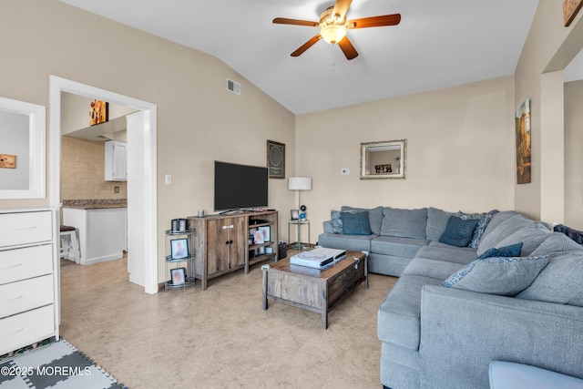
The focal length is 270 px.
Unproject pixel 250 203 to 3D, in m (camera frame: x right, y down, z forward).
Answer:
(-0.65, 0.14, 4.19)

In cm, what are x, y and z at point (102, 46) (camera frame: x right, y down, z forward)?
(-185, -144, 261)

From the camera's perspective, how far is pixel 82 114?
170 inches

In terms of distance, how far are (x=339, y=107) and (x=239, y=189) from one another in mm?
2531

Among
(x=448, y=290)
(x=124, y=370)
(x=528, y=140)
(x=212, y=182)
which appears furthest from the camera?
(x=212, y=182)

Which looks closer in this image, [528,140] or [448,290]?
[448,290]

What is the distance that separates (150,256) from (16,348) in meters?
1.28

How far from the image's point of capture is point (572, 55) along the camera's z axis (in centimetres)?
211

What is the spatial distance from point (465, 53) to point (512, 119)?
1253 mm

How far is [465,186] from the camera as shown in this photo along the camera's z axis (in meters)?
3.99

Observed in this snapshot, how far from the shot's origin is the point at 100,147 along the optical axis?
17.1 ft

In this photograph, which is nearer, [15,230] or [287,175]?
[15,230]

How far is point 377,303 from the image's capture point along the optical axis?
271 centimetres

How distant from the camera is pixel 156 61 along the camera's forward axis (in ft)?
10.1

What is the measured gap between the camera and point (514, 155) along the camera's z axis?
3646 mm

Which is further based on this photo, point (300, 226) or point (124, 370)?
point (300, 226)

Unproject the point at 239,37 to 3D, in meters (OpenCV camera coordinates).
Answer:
(-0.62, -1.85, 3.16)

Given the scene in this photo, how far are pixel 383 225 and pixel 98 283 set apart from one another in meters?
3.95

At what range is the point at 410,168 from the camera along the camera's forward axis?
14.5ft

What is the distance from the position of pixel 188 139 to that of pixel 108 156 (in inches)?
109

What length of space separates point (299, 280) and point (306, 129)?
3766 millimetres

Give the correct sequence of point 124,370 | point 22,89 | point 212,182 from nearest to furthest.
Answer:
point 124,370, point 22,89, point 212,182

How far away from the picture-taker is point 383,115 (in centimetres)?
463
